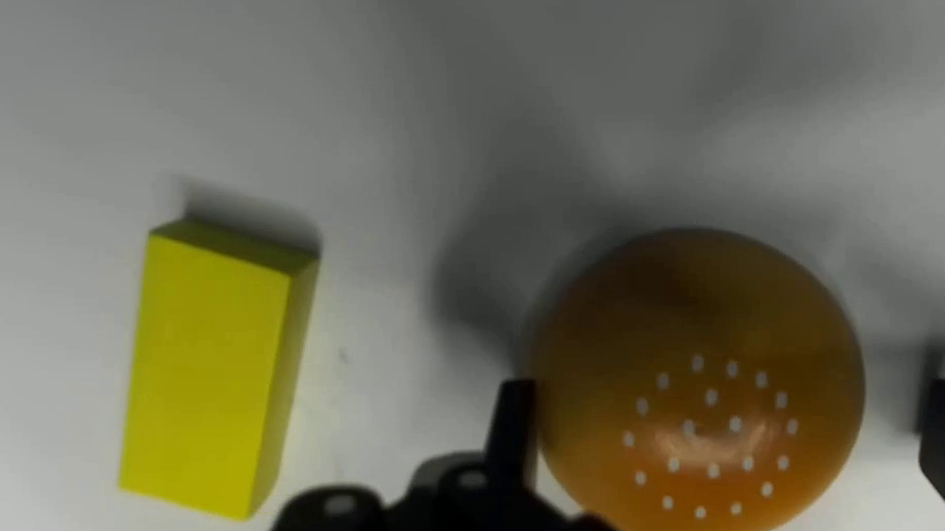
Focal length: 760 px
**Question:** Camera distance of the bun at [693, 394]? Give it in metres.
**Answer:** 0.140 m

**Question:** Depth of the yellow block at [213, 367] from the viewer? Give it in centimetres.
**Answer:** 14.8 cm

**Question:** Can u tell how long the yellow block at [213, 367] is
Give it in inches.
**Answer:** 2.4 in

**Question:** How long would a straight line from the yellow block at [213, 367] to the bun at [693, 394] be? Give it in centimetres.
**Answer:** 9.3 cm

